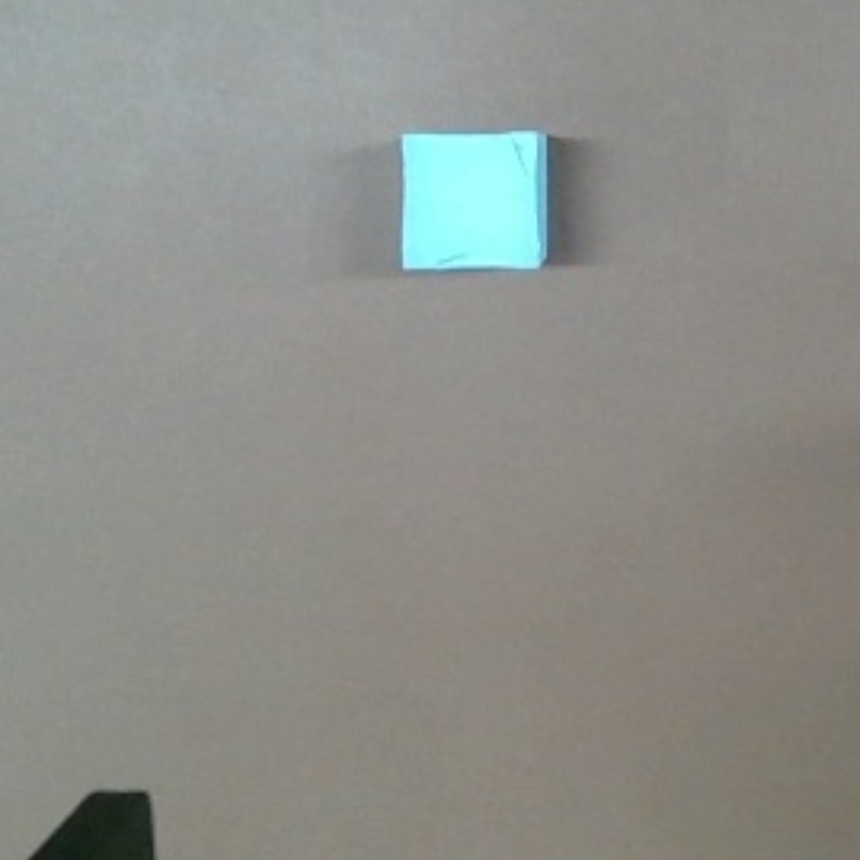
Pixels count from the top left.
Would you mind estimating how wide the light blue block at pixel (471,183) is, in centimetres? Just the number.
6.2
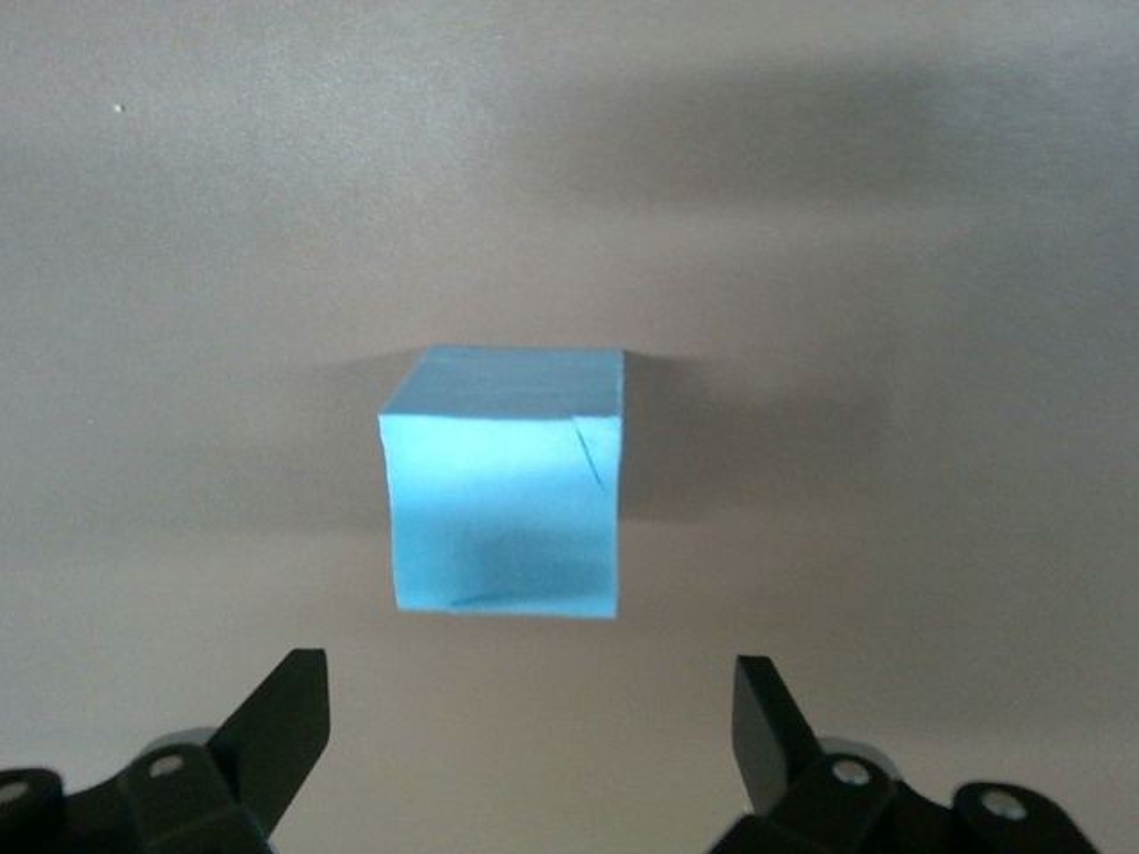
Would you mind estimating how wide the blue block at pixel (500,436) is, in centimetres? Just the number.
5.5
